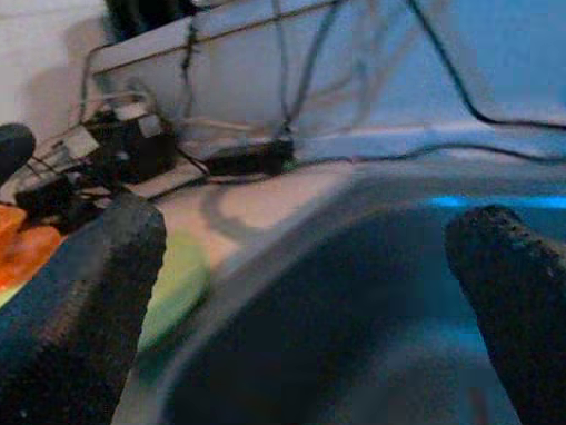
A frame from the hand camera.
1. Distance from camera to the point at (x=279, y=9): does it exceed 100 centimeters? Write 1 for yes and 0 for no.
0
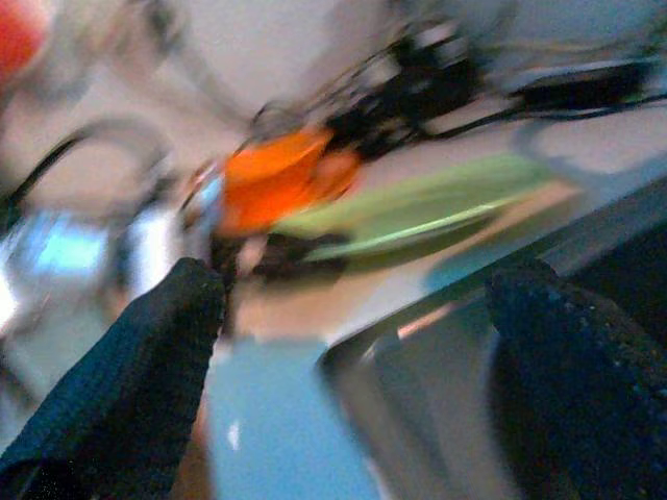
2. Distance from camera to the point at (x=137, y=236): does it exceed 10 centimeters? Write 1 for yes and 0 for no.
1
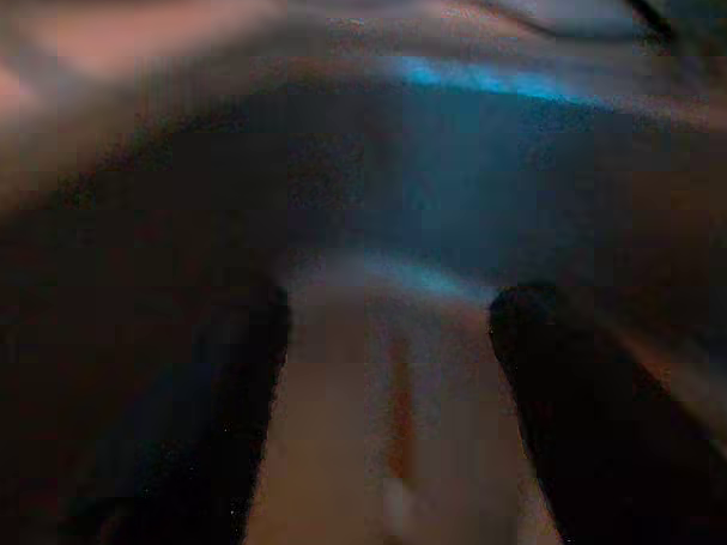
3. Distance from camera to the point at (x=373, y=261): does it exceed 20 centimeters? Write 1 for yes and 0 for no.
1
